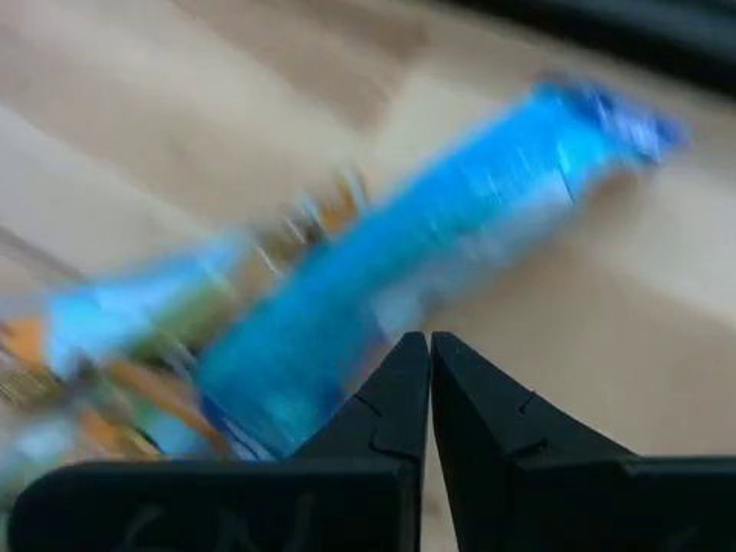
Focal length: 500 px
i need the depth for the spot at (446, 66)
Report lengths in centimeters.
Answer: 14.8 centimeters
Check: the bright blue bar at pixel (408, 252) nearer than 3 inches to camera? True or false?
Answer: false
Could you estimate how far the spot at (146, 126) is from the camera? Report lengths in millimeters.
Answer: 172 millimeters
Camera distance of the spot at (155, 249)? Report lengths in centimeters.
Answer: 16.1 centimeters
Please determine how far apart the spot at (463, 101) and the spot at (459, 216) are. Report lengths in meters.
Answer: 0.050 meters
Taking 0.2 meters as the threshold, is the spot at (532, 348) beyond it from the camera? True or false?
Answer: false
